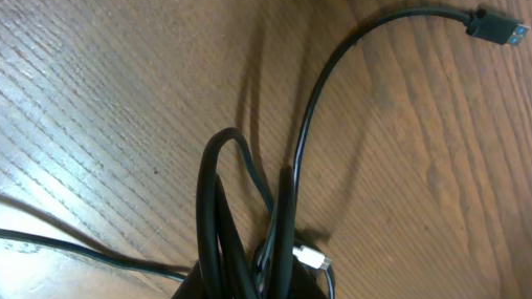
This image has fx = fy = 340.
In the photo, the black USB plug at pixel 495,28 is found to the right of the gripper.
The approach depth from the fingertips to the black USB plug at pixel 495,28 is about 147 mm.
